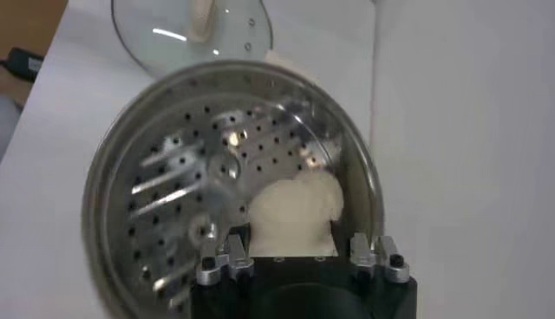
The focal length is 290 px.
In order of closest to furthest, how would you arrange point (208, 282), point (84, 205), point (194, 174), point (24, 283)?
point (208, 282) < point (84, 205) < point (194, 174) < point (24, 283)

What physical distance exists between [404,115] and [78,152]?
569 millimetres

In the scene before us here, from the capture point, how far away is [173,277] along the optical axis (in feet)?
0.966

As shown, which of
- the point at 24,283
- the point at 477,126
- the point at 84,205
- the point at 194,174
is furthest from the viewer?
the point at 477,126

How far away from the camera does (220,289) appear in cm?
14.2

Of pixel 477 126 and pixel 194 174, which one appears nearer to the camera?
pixel 194 174

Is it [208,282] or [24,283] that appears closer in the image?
[208,282]

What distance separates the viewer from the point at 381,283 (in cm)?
14.9

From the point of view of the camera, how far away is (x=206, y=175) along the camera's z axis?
32.9cm

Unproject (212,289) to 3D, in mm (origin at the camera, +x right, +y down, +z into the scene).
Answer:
(-33, 62, 142)

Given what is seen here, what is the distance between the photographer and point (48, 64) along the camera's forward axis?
420 millimetres

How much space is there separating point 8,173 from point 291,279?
433 mm

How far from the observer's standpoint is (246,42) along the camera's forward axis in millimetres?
554

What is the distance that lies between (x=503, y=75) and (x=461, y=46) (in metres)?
0.104

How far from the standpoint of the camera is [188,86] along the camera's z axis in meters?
0.315

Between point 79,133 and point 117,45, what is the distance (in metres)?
0.159

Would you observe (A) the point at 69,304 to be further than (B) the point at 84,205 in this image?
Yes

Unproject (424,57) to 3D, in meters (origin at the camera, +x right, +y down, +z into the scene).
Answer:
(0.283, -0.209, 0.554)

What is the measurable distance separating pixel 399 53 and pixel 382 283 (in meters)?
0.600

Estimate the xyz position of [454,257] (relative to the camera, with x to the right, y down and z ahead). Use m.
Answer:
(0.257, 0.136, 0.415)

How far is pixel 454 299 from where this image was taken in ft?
1.310

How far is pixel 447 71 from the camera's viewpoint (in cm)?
50.2

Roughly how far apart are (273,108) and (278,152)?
0.058 meters
